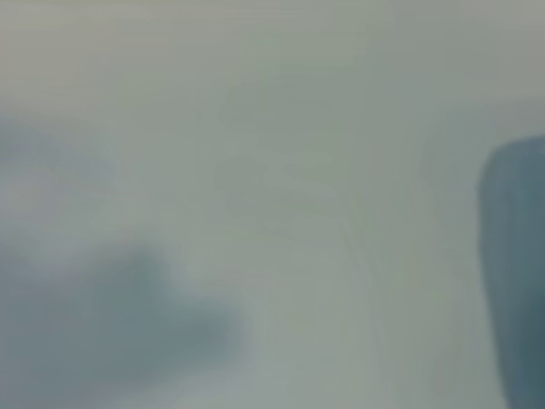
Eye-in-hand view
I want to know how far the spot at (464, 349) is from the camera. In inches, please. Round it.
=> 17 inches
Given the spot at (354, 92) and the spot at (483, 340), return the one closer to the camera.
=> the spot at (483, 340)
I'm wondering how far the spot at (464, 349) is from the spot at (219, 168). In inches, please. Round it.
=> 7 inches
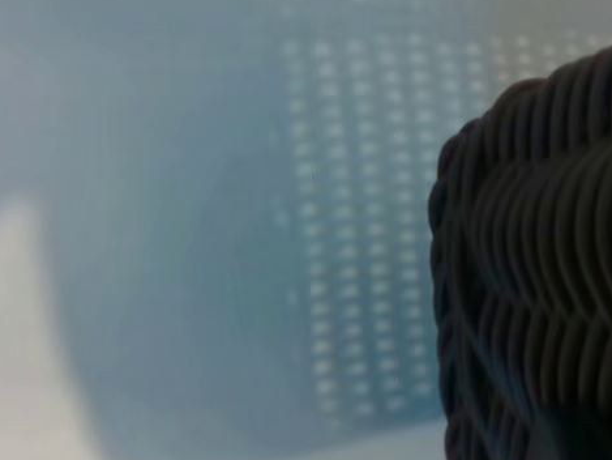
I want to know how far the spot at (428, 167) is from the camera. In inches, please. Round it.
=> 8 inches
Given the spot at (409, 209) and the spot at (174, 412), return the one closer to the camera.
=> the spot at (174, 412)
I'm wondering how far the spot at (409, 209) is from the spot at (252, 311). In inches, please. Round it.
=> 2 inches
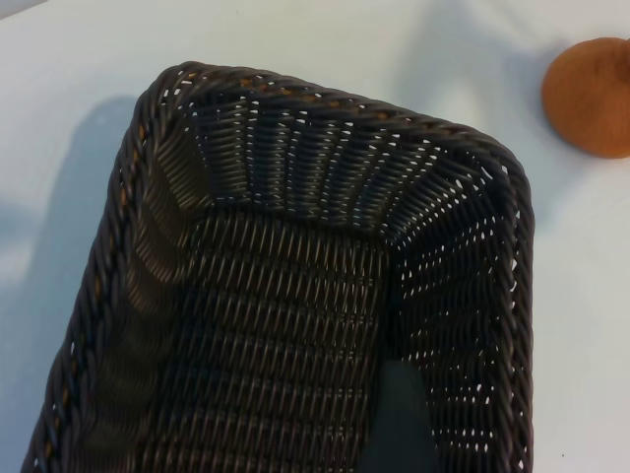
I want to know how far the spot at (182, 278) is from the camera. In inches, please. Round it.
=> 11 inches
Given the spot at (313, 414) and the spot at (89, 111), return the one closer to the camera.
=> the spot at (313, 414)
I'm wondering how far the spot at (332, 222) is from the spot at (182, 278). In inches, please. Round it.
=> 4 inches
